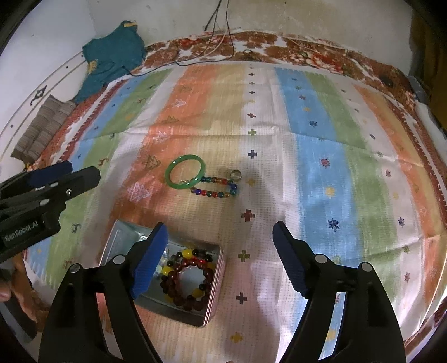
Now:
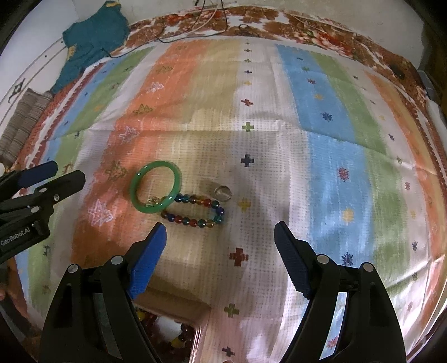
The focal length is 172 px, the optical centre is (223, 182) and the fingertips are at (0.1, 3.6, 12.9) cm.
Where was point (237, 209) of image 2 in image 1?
[246, 184]
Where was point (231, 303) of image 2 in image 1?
[243, 250]
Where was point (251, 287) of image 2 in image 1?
[258, 235]
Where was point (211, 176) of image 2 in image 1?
[226, 164]
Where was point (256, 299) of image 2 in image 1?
[262, 245]
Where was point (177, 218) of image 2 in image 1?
[202, 192]
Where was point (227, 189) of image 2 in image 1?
[239, 172]
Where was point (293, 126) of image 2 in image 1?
[284, 130]
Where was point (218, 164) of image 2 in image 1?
[231, 156]
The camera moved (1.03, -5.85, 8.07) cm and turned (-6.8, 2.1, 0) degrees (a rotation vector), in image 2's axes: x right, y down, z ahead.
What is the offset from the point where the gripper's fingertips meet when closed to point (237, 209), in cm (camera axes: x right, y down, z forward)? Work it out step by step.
Match in image 1: (246, 184)
Lens distortion: small
With the camera's turn undone = (246, 184) rotated by (6.8, -2.1, 0) degrees = (240, 164)
Disparity in y = 164 - 209 = -45 px
Pixels from centre = 164 - 182 = -18 px
Depth = (focal length * move down - pixels from centre * move ahead) / disparity = (172 * (-5.85) - (-18) * 8.07) / (-45) = (-1006.2 - (-145.26)) / (-45) = -860.94 / (-45) = 19.1 cm
Right of the camera = (x - centre x) * depth / focal length = (237 - 223) * 19.1 / 172 = 1.6 cm
Down from the camera = (y - centre y) * depth / focal length = (209 - 182) * 19.1 / 172 = 3.0 cm
From the fingertips = (right, down, depth) - fingertips = (1.6, 3.0, 19.1) - (0.1, 3.6, 12.9) = (1.5, -0.6, 6.2) cm
Is that point where the fingertips would close? no
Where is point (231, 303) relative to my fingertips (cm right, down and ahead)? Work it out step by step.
Match in image 1: (243, 250)
Lens distortion: too large to triangulate
Depth: about 14.1 cm
Right of the camera: about 0.9 cm
Down from the camera: about 12.2 cm
From the fingertips = (right, down, depth) - fingertips = (0.9, 12.2, 14.1) - (0.1, 3.6, 12.9) = (0.8, 8.6, 1.2) cm
Is that point where the fingertips would close? no
